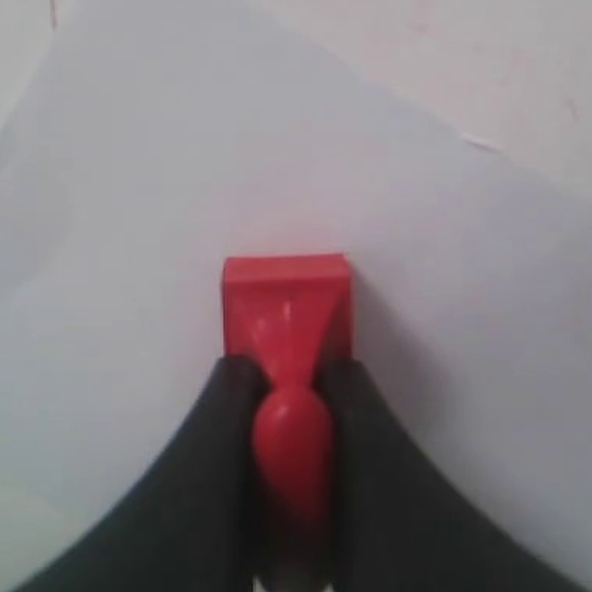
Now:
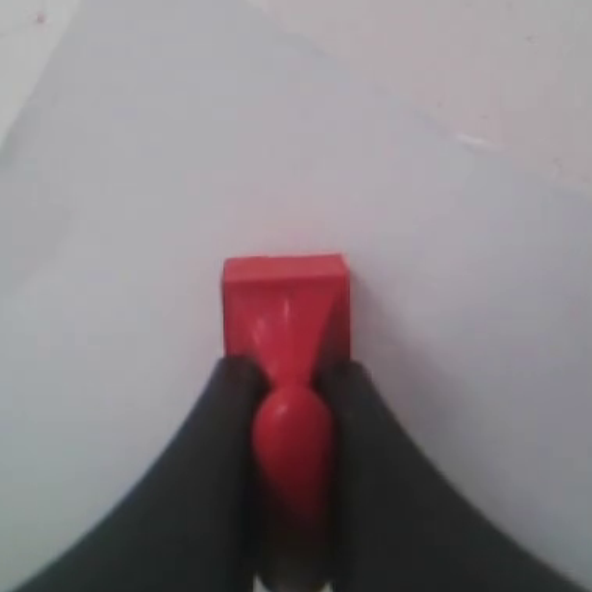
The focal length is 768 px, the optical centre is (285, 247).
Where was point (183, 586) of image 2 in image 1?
on the gripper
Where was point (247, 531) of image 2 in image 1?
on the gripper
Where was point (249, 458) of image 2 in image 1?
on the gripper
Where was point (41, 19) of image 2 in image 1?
out of view
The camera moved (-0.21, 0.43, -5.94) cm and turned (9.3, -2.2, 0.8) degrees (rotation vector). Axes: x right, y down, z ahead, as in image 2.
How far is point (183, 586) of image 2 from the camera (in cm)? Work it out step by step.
Match in image 1: it moves with the camera, so can't triangulate
Depth by eye ≈ 6.9 cm
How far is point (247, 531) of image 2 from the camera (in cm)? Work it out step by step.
Match in image 1: it moves with the camera, so can't triangulate
Depth by eye ≈ 10.2 cm
